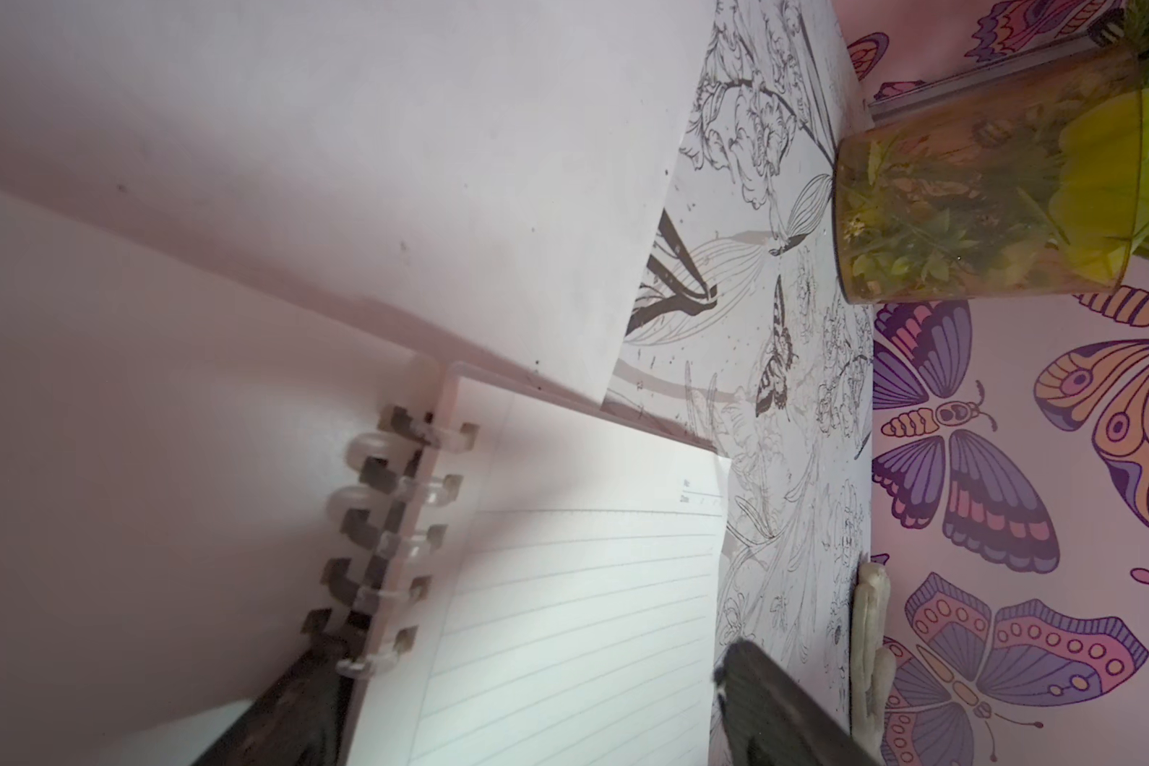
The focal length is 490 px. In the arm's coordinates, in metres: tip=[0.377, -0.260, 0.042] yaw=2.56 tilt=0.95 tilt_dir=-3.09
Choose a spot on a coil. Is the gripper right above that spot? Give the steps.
Coil: at (386, 536)
Going straight down, the gripper lands at: (466, 632)
Offset right in the picture ≈ -0.021 m
Offset up in the picture ≈ 0.025 m
Picture right, in the arm's axes = (cos(yaw), sin(yaw)) = (cos(2.56), sin(2.56)) = (-0.836, 0.549)
Picture up, in the arm's axes = (-sin(yaw), cos(yaw)) = (-0.549, -0.836)
Move = offset right · picture right + offset up · picture up = -0.021 · (-0.836, 0.549) + 0.025 · (-0.549, -0.836) = (0.004, -0.032) m
Goal = tip + move = (0.377, -0.260) + (0.004, -0.032) = (0.381, -0.292) m
Distance to move = √(0.004² + (-0.032)²) = 0.032 m
Lined up (within 0.02 m)? 0.032 ≥ 0.02, so no
